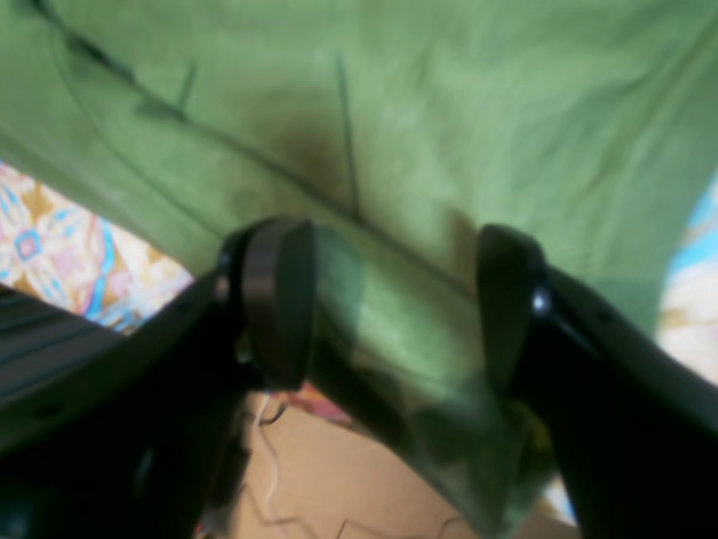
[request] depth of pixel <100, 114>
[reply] Pixel <100, 114> sits about 15.2 centimetres away.
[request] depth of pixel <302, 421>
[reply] Pixel <302, 421> sits about 96.3 centimetres away.
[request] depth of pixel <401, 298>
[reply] Pixel <401, 298> sits about 13.3 centimetres away.
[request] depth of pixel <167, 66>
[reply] Pixel <167, 66> sits about 14.6 centimetres away.
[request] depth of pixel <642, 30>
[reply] Pixel <642, 30> sits about 12.3 centimetres away.
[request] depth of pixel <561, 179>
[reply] Pixel <561, 179> sits about 11.9 centimetres away.
